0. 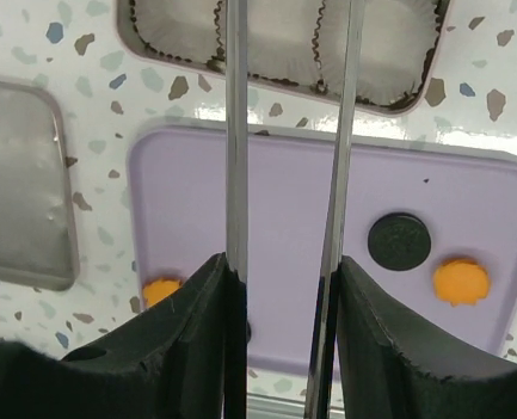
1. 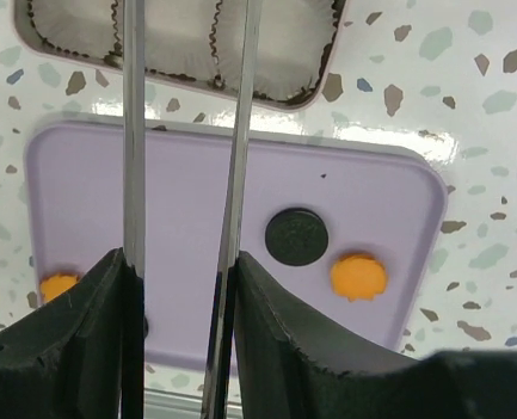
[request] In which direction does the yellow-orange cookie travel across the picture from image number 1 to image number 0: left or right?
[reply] Right
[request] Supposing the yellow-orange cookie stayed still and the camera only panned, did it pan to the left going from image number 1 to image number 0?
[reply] Yes
